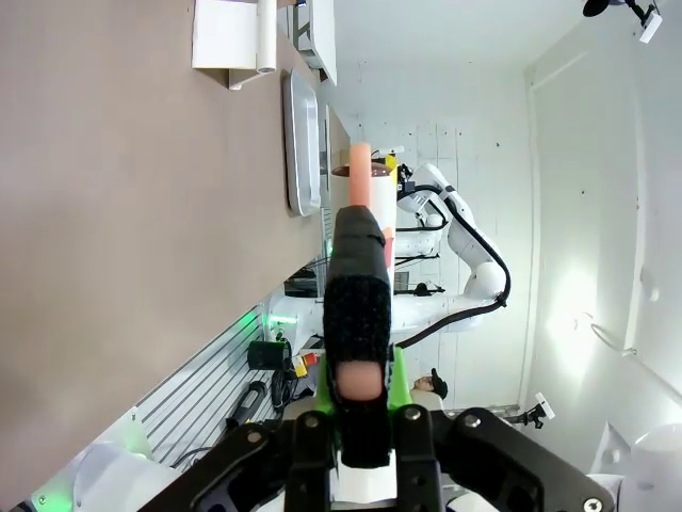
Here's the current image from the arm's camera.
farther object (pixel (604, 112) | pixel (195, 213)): pixel (604, 112)
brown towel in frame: No
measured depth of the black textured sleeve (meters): 0.10
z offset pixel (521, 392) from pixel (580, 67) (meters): 1.56
